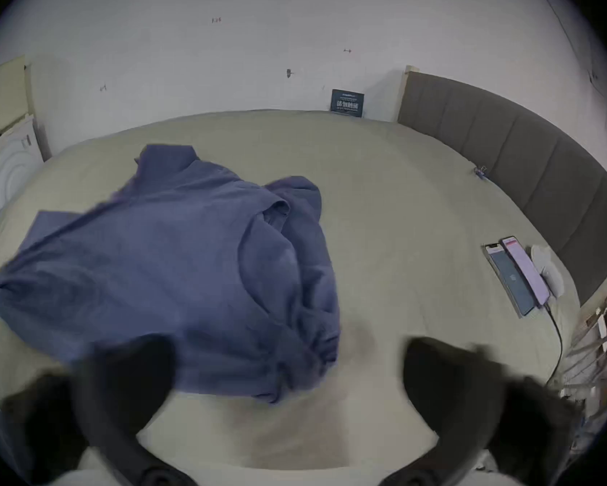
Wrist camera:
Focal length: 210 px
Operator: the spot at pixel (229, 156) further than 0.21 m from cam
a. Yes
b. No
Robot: a. Yes
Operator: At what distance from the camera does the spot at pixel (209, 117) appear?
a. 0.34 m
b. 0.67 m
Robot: b. 0.67 m
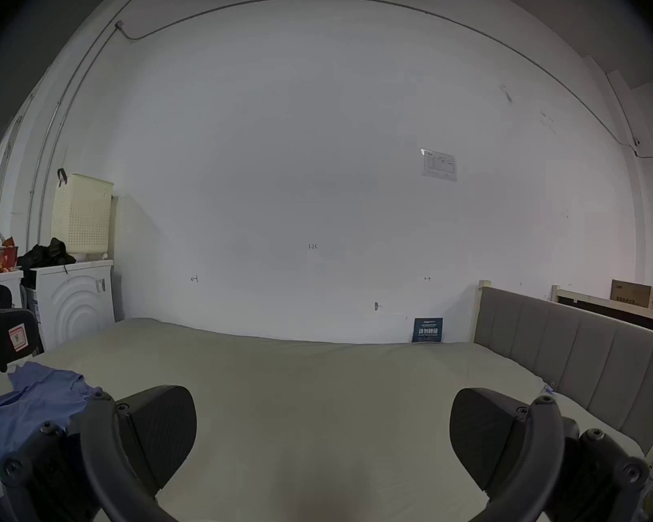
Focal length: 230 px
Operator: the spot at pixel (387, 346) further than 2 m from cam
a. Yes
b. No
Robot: b. No
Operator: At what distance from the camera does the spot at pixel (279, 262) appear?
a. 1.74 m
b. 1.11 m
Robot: b. 1.11 m
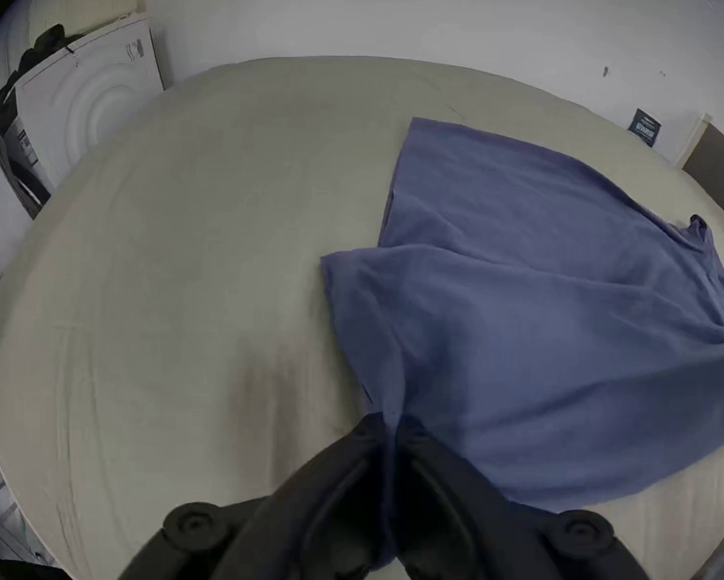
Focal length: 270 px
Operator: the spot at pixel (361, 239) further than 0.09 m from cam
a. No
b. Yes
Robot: b. Yes
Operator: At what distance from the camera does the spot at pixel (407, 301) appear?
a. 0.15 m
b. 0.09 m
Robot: a. 0.15 m
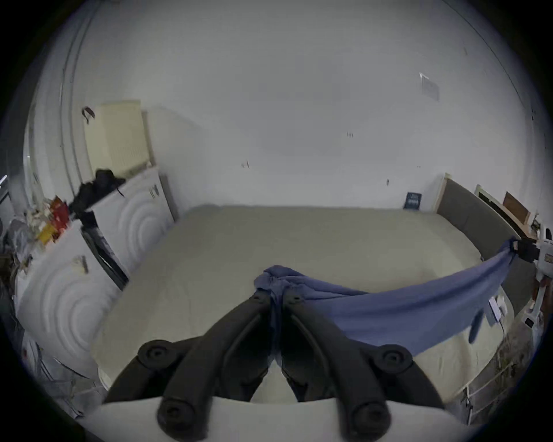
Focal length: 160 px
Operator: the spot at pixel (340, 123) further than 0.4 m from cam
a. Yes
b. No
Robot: a. Yes
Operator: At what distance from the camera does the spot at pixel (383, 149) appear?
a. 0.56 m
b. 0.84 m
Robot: b. 0.84 m
